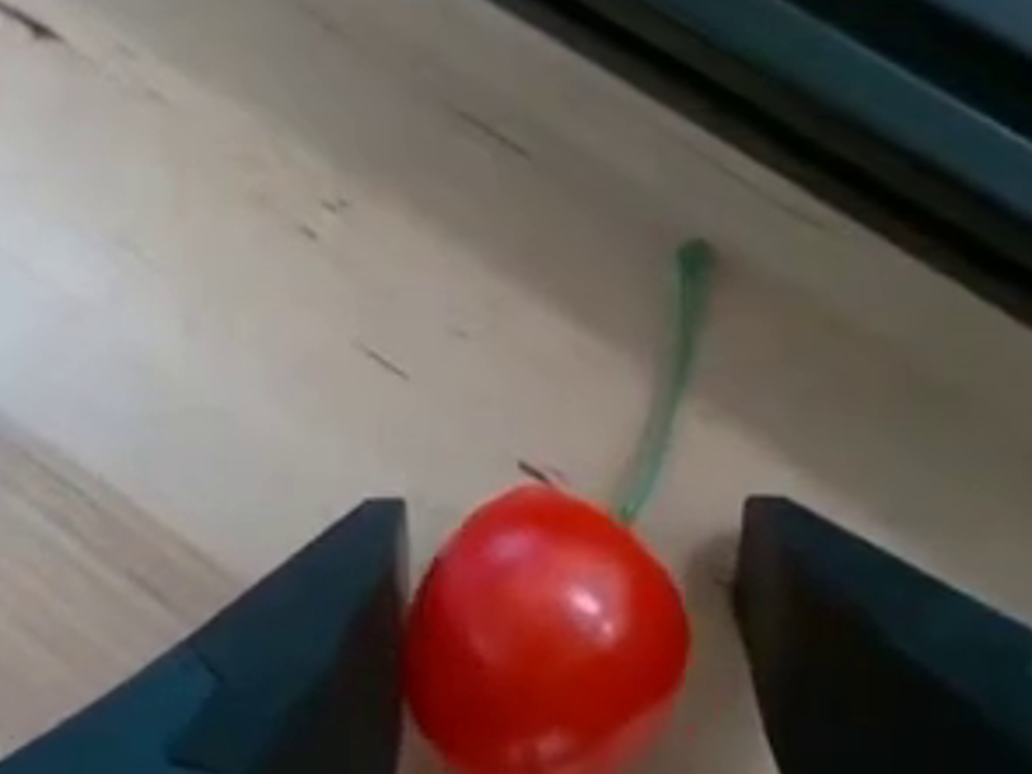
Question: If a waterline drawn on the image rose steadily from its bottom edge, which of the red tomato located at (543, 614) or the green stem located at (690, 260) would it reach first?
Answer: the red tomato

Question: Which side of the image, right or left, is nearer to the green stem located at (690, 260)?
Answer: right

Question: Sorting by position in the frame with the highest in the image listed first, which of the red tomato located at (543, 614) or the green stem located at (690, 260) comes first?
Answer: the green stem

